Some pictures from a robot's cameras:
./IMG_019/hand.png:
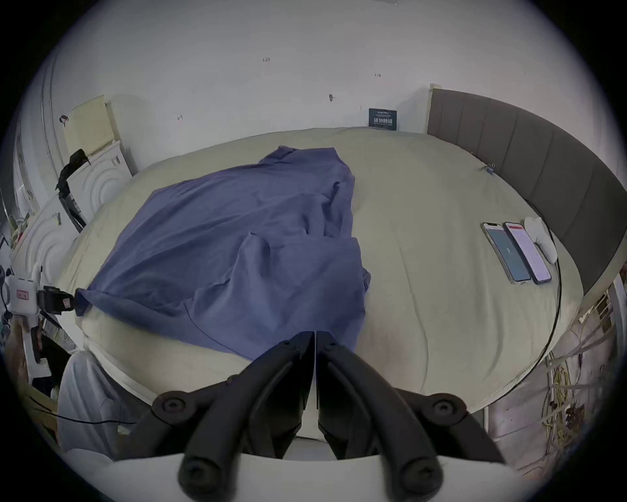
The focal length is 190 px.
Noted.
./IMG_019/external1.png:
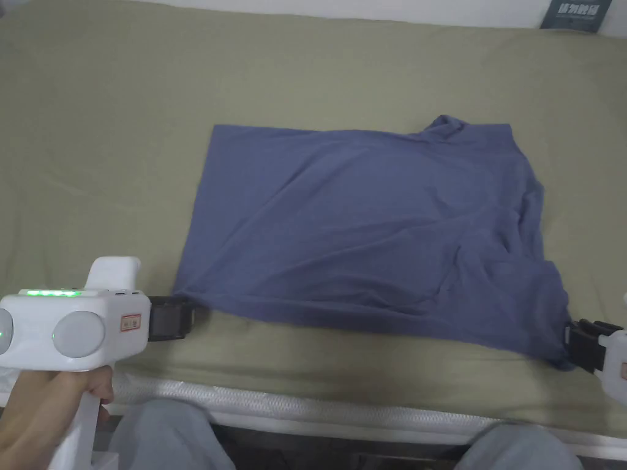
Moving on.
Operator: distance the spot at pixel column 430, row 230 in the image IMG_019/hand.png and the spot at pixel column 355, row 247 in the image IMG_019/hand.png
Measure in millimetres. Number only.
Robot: 149
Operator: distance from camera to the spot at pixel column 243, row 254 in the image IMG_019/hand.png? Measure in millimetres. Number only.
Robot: 212
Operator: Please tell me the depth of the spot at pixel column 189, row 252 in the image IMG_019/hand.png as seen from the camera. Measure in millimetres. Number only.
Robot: 239
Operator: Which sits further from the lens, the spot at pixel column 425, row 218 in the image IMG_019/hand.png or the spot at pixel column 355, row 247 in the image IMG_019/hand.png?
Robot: spot at pixel column 425, row 218 in the image IMG_019/hand.png
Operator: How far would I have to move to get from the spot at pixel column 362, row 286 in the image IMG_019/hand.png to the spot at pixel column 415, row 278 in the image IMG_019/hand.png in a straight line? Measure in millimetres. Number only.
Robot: 80
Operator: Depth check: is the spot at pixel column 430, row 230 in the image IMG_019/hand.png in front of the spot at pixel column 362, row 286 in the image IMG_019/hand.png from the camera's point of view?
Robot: No
